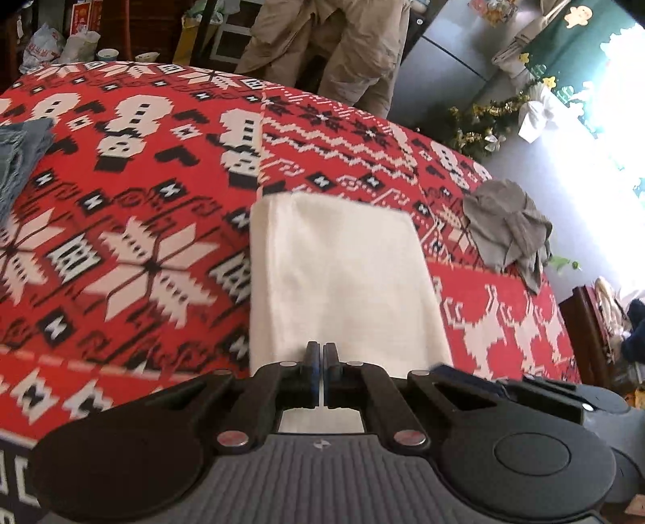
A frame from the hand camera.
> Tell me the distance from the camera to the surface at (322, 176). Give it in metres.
0.314
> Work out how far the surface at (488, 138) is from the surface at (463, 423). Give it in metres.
1.592
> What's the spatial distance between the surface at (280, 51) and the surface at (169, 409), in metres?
1.105
